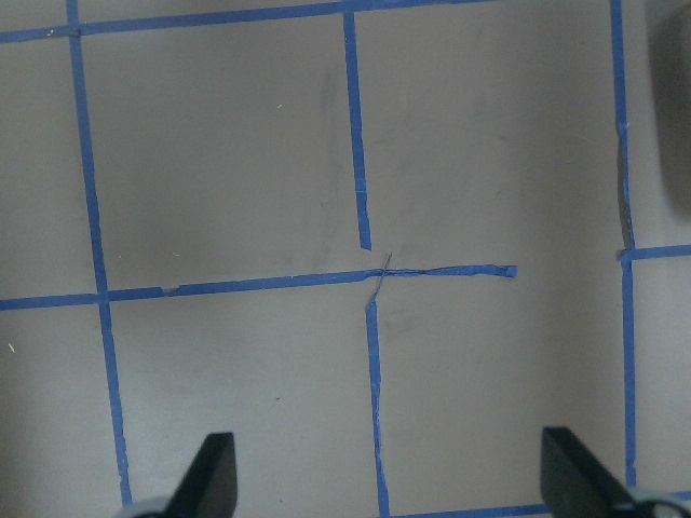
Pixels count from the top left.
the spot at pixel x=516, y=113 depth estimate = 17.6 inches
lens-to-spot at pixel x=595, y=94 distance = 17.6 inches
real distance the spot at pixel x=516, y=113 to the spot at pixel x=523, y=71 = 1.5 inches
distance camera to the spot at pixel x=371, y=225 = 18.0 inches
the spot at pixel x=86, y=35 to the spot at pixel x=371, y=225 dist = 11.9 inches
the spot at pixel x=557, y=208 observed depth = 17.9 inches
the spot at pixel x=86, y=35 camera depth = 17.3 inches
